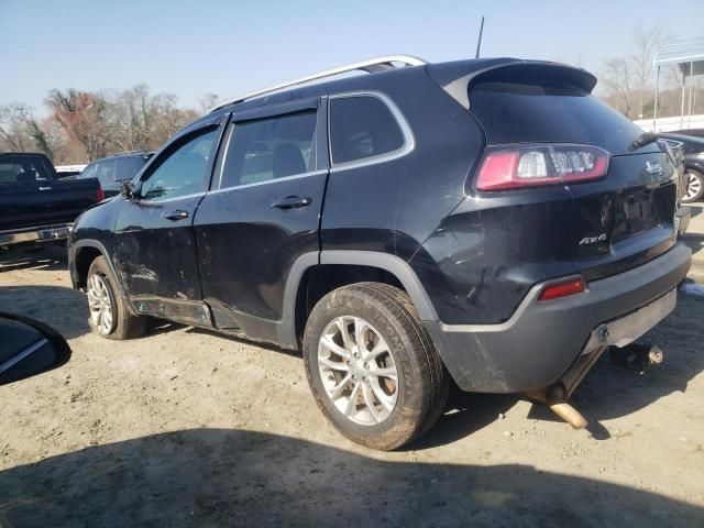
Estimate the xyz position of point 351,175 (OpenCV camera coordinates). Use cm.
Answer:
(0, -46, 277)

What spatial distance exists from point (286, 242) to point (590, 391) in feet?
6.53

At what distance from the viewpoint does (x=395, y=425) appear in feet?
8.61

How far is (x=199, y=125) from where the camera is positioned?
12.8ft

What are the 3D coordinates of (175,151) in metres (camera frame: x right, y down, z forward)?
(-1.38, -0.88, 4.19)

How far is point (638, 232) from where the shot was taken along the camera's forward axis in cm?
263

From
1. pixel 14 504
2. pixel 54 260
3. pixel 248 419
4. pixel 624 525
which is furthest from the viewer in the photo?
pixel 54 260

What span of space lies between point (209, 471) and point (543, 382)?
1.70 meters

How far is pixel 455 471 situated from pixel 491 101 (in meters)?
1.75

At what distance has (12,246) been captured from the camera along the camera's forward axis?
807 centimetres

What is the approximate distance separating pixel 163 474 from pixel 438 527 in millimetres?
1416

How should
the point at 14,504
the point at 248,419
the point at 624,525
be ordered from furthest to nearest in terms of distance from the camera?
the point at 248,419, the point at 14,504, the point at 624,525

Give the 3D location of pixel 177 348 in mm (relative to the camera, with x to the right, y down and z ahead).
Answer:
(-1501, 724, 4625)

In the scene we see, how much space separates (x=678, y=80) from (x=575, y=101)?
39.4 meters

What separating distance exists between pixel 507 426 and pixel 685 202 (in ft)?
29.1

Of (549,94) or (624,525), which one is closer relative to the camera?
(624,525)

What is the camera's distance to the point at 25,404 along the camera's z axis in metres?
3.76

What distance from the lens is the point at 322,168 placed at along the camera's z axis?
294 cm

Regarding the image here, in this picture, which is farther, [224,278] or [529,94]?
[224,278]

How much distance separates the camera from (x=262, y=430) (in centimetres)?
311

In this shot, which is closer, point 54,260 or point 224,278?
point 224,278

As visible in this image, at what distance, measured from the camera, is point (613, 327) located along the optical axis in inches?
93.3

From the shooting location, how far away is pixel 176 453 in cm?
293
